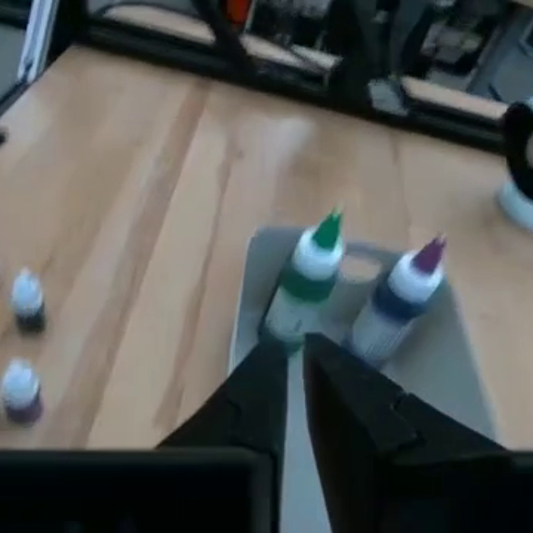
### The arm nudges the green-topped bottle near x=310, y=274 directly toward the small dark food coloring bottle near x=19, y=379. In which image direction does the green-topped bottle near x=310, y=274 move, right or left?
left

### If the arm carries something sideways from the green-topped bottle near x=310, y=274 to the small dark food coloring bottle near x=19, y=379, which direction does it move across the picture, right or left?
left

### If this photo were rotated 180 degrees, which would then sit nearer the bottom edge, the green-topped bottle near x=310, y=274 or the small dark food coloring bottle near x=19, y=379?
the green-topped bottle

